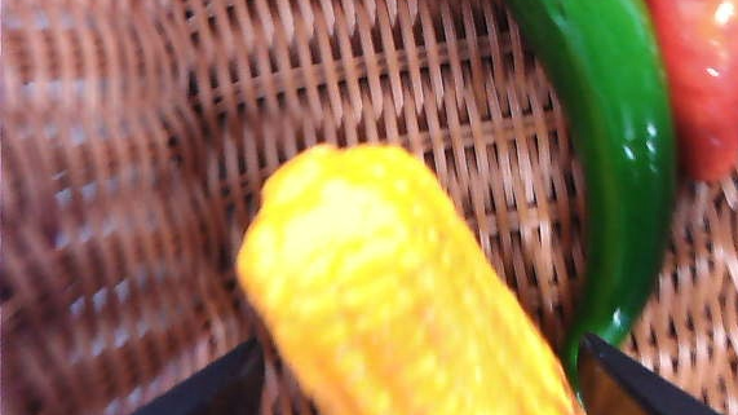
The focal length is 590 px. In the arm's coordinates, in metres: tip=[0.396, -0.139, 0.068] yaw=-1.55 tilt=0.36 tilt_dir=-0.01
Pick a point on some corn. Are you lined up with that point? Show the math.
Corn: at (420, 347)
Spot straight below the gripper: (427, 352)
Error right in the image ≈ -0.002 m
Error up in the image ≈ 0.005 m
Image right, in the arm's axes = (cos(yaw), sin(yaw)) = (cos(-1.55), sin(-1.55)) = (0.021, -1.000)
Image up, in the arm's axes = (-sin(yaw), cos(yaw)) = (1.000, 0.021)
Move = error right × image right + error up × image up = -0.002 × (0.021, -1.000) + 0.005 × (1.000, 0.021) = (0.005, 0.002) m
New position = tip + move = (0.396, -0.139) + (0.005, 0.002) = (0.401, -0.137) m
Distance to move = √(0.005² + 0.002²) = 0.005 m
Lined up (within 0.02 m)? 0.005 < 0.02, so yes
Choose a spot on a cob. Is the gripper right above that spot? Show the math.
Cob: at (414, 392)
Spot straight below the gripper: (427, 352)
Error right in the image ≈ -0.003 m
Error up in the image ≈ -0.004 m
Image right, in the arm's axes = (cos(yaw), sin(yaw)) = (cos(-1.55), sin(-1.55)) = (0.021, -1.000)
Image up, in the arm's axes = (-sin(yaw), cos(yaw)) = (1.000, 0.021)
Move = error right × image right + error up × image up = -0.003 × (0.021, -1.000) + (-0.004) × (1.000, 0.021) = (-0.004, 0.003) m
New position = tip + move = (0.396, -0.139) + (-0.004, 0.003) = (0.392, -0.136) m
Distance to move = √((-0.004)² + 0.003²) = 0.005 m
Lined up (within 0.02 m)? 0.005 < 0.02, so yes
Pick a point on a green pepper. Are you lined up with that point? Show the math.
Green pepper: at (595, 120)
Spot straight below the gripper: (427, 352)
Error right in the image ≈ 0.038 m
Error up in the image ≈ 0.050 m
Image right, in the arm's axes = (cos(yaw), sin(yaw)) = (cos(-1.55), sin(-1.55)) = (0.021, -1.000)
Image up, in the arm's axes = (-sin(yaw), cos(yaw)) = (1.000, 0.021)
Move = error right × image right + error up × image up = 0.038 × (0.021, -1.000) + 0.050 × (1.000, 0.021) = (0.051, -0.037) m
New position = tip + move = (0.396, -0.139) + (0.051, -0.037) = (0.447, -0.176) m
Distance to move = √(0.051² + (-0.037)²) = 0.063 m
Lined up (within 0.02 m)? 0.063 ≥ 0.02, so no
